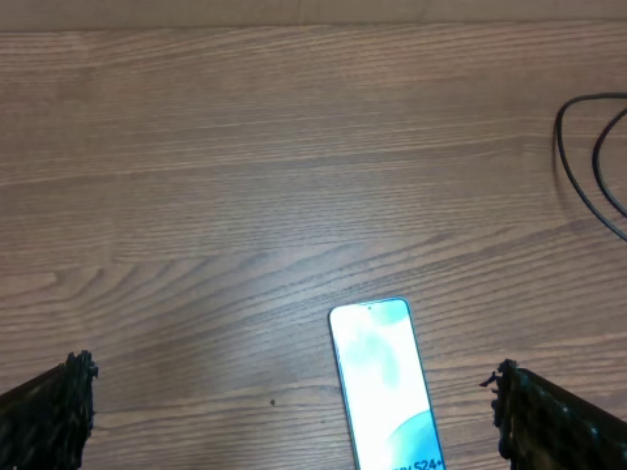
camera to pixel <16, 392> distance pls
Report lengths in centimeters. 7.4 centimeters
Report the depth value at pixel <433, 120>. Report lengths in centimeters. 46.7 centimeters
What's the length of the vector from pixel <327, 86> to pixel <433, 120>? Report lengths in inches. 4.8 inches
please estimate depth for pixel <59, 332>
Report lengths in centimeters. 35.1 centimeters
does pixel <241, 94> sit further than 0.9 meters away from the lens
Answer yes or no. no
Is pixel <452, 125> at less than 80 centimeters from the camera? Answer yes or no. yes
